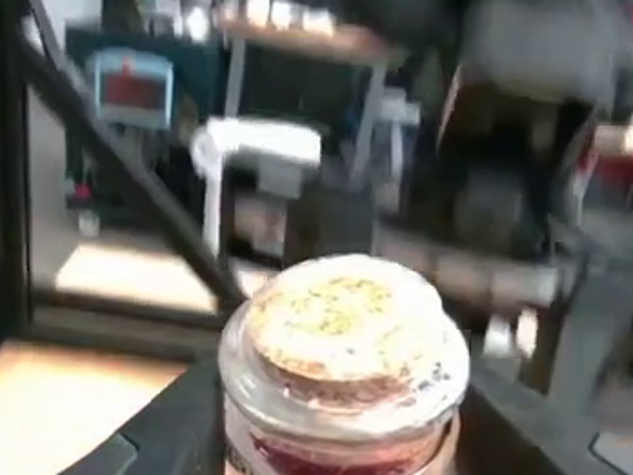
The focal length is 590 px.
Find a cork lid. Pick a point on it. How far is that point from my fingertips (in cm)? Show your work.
Where the fingertips would meet: at (339, 379), depth: about 10.9 cm
Cork lid: at (344, 350), depth: about 8.7 cm
Ahead = object depth - fingertip depth = 8.7 - 10.9 = -2.2 cm
Right of the fingertips: about -0.1 cm
Down from the fingertips: about -0.8 cm
Total distance = sqrt(ahead^2 + right^2 + down^2) = sqrt((-2.2)^2 + (-0.1)^2 + (-0.8)^2) = 2.3 cm
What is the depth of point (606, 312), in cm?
18.3
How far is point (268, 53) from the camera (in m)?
2.50
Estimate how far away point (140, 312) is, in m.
0.51
